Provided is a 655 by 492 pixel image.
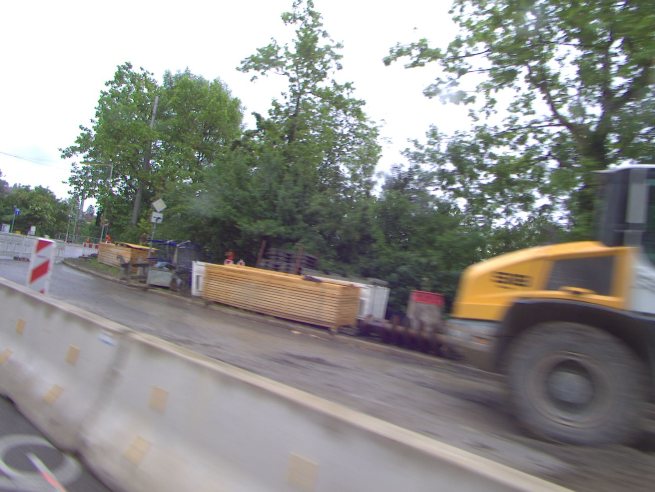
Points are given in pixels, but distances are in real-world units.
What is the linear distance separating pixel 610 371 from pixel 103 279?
16.0 metres

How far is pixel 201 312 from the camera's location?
11055 millimetres

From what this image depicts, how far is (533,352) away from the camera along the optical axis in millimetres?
4231

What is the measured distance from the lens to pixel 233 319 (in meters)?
10.4

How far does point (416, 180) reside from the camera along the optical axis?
625 inches

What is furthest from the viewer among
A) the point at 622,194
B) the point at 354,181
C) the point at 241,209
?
the point at 354,181

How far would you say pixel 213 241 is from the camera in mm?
17624

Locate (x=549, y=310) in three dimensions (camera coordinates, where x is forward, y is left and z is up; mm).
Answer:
(4681, -2619, -727)

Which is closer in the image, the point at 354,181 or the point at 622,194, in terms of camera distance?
the point at 622,194

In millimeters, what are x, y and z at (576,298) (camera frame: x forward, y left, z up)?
(4525, -2847, -581)

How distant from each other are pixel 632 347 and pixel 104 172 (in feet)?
113

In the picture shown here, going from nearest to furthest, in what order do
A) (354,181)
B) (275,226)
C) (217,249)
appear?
(275,226) → (217,249) → (354,181)

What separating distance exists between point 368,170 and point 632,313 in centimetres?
921

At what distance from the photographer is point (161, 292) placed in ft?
41.8

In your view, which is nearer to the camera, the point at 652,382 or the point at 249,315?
the point at 652,382

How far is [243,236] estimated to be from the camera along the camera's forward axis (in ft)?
45.2

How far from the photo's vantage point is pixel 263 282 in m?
10.7

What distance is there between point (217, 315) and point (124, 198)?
2260 centimetres

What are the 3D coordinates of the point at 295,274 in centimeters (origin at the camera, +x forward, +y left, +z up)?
(1162, 92, -77)

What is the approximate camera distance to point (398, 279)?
40.6 ft

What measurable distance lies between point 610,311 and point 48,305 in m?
9.48

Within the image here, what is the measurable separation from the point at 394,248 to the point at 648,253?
11.5 meters

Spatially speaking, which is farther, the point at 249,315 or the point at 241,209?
the point at 241,209
